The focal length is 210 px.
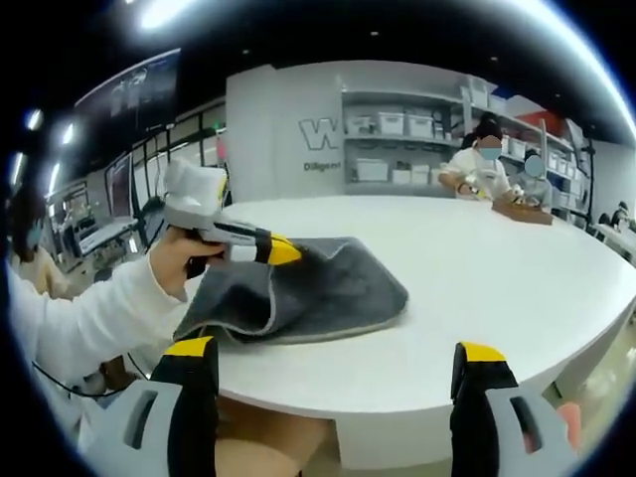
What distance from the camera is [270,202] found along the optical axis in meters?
1.207

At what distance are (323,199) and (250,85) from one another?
255.4 centimetres

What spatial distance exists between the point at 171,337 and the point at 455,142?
278.4 centimetres

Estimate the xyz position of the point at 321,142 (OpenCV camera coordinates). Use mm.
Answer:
(-108, -1442, 2620)

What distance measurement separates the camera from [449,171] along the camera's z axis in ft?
4.287

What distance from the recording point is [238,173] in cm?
269.8

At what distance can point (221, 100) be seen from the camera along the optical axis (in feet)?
8.279

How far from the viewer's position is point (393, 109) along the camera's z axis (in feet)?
7.578

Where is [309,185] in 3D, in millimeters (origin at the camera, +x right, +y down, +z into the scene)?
(-279, -883, 2863)

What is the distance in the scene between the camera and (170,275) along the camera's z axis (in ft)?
0.653

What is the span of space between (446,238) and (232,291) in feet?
1.803

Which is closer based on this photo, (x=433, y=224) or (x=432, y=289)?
(x=432, y=289)

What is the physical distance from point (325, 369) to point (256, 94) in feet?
10.731

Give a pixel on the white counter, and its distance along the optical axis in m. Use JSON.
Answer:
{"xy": [477, 298], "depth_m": 0.283}

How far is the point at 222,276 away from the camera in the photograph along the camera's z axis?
36.7cm

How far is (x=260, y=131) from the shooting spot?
250.1 cm

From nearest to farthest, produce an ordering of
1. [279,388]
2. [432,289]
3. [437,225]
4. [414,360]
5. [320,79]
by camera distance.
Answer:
[279,388] < [414,360] < [432,289] < [437,225] < [320,79]

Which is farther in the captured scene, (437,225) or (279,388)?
(437,225)
